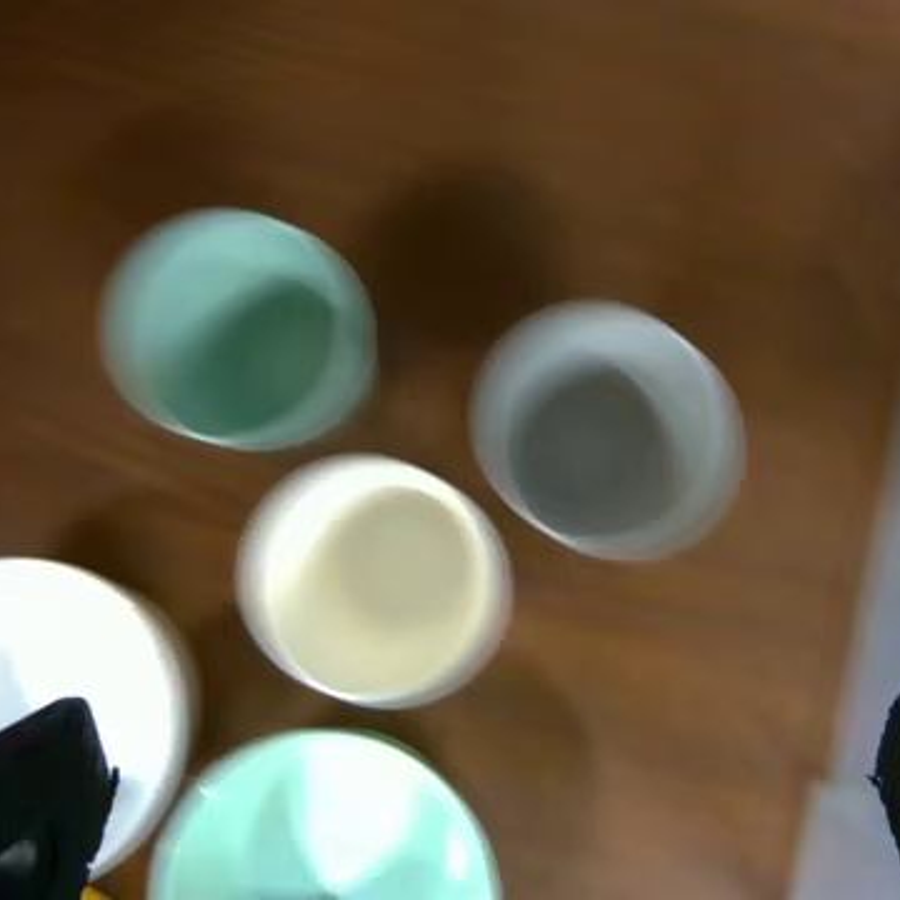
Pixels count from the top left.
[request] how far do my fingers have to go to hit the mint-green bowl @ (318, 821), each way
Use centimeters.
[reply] left by 7.5 centimetres, down by 20.8 centimetres, forward by 15.9 centimetres
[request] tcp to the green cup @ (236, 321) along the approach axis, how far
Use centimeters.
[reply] 24.2 centimetres
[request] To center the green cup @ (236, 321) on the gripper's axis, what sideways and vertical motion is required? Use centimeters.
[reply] left by 10.6 centimetres, down by 2.3 centimetres
